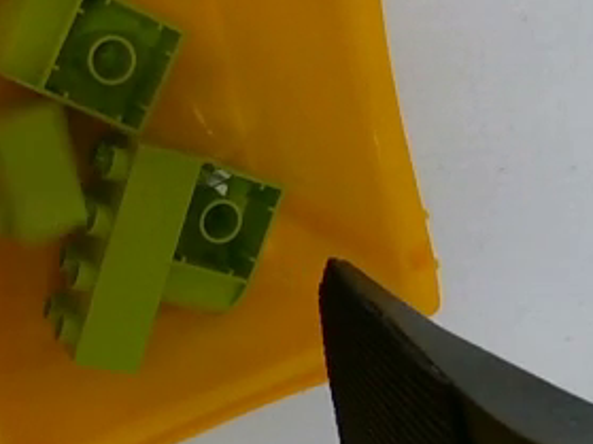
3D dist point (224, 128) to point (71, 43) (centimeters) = 6
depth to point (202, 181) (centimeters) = 23
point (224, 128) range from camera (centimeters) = 26
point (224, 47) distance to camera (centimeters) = 25
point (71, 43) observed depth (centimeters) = 21
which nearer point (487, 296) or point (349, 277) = point (349, 277)
